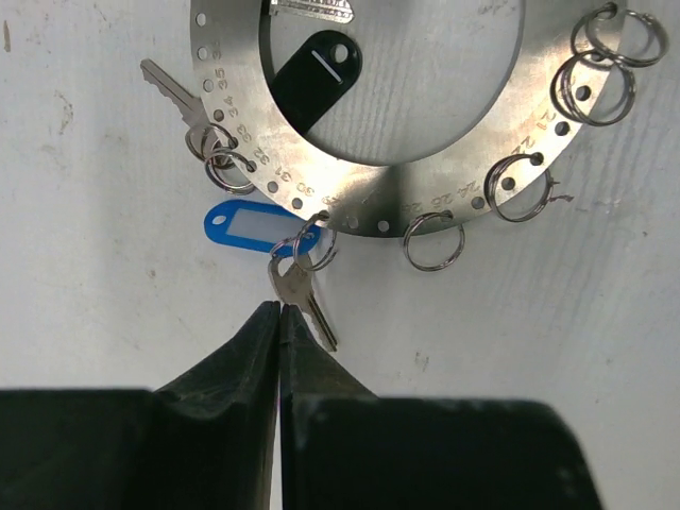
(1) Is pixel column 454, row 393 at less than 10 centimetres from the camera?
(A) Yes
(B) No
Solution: B
